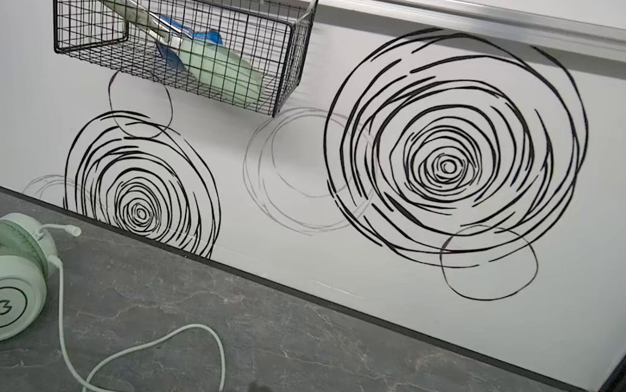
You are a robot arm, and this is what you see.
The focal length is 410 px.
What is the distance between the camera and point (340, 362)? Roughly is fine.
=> 56 cm
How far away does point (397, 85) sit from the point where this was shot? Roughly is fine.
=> 56 cm
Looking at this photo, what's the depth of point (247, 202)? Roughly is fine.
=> 66 cm
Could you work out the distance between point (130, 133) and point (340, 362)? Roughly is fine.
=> 47 cm
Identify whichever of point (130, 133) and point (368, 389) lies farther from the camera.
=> point (130, 133)
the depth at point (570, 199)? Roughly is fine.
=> 58 cm
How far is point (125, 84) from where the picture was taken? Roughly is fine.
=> 62 cm
